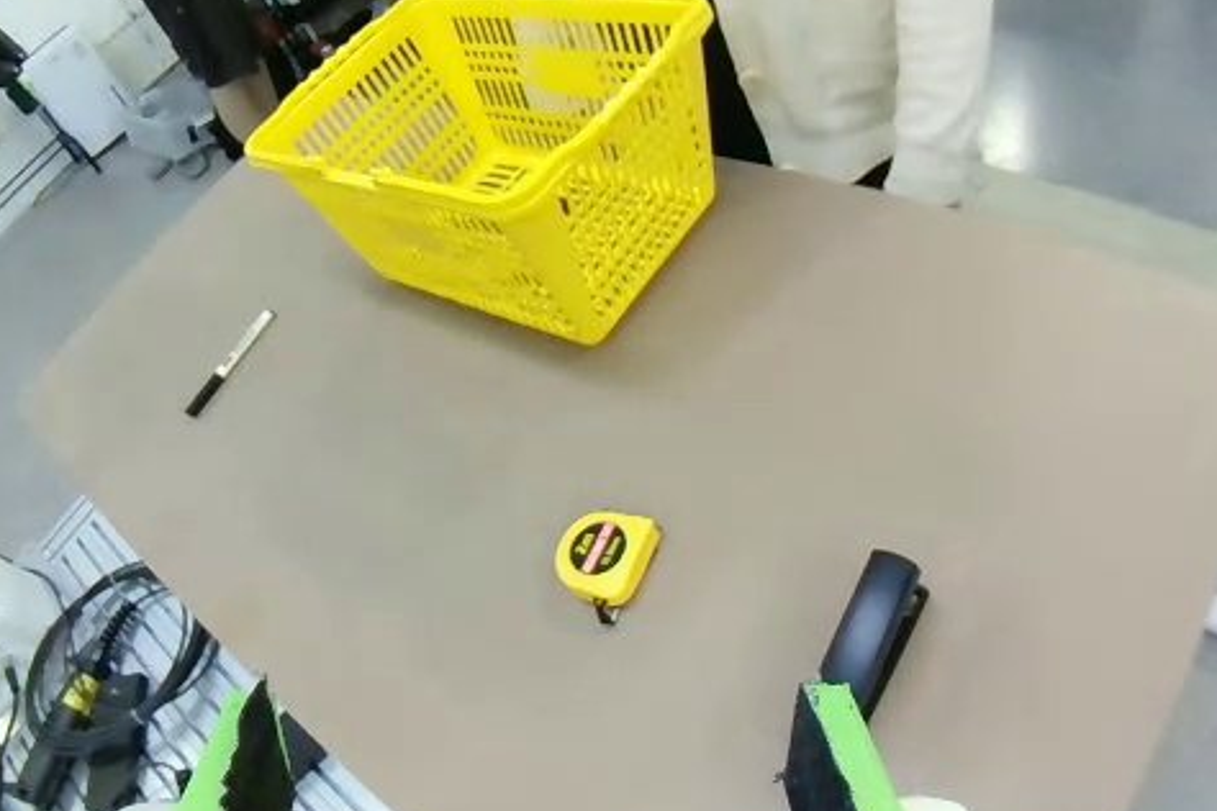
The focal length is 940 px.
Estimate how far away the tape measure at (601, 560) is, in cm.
58.9
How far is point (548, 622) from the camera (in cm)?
63.3
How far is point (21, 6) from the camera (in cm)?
347.0
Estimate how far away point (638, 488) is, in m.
0.659
